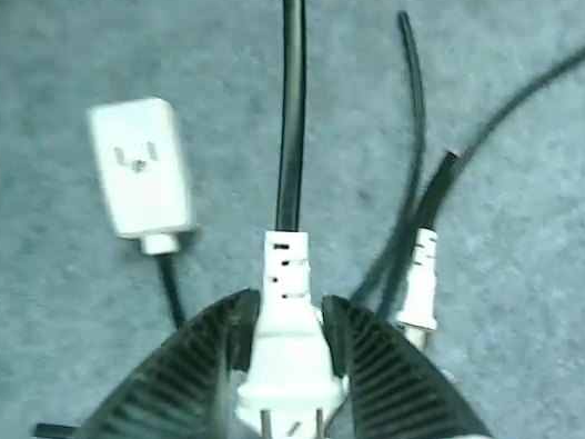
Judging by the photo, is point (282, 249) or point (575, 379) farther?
point (575, 379)

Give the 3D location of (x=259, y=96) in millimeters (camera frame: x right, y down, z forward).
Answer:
(-13, -49, 197)

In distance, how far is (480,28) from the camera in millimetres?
195

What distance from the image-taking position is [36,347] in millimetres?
202

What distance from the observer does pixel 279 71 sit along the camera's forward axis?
0.197 m

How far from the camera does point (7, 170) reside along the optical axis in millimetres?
200

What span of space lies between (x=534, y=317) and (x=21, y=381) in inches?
8.00

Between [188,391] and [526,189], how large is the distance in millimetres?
160

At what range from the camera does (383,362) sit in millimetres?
100

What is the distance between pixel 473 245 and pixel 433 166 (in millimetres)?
35

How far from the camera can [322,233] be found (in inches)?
7.82

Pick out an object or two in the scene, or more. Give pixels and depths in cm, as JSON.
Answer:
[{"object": "held plug", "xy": [286, 366], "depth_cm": 11.0}]

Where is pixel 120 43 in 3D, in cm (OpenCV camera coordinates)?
(-6.7, -6.8, 19.7)

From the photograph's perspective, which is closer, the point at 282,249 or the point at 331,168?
the point at 282,249

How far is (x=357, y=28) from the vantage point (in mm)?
196

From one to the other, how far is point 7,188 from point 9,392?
0.261 feet

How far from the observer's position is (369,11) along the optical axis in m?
0.195
